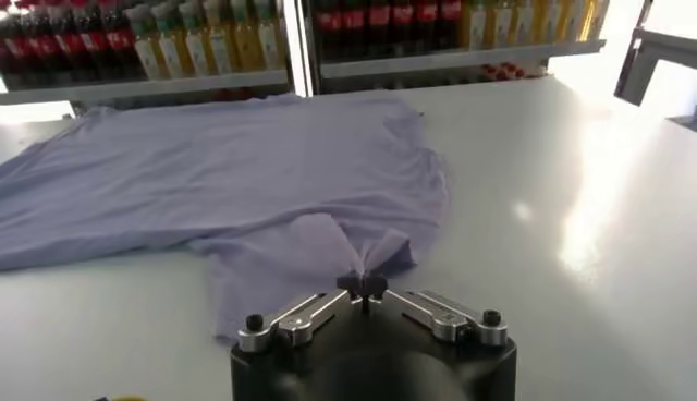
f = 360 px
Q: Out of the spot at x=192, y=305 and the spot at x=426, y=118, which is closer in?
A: spot at x=192, y=305
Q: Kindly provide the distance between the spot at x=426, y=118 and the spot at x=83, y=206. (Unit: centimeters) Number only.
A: 46.5
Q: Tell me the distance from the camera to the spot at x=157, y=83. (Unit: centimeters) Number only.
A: 109.3
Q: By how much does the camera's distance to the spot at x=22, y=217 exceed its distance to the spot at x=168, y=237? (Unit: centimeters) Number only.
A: 6.3
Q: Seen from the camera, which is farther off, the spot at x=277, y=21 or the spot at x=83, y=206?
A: spot at x=277, y=21
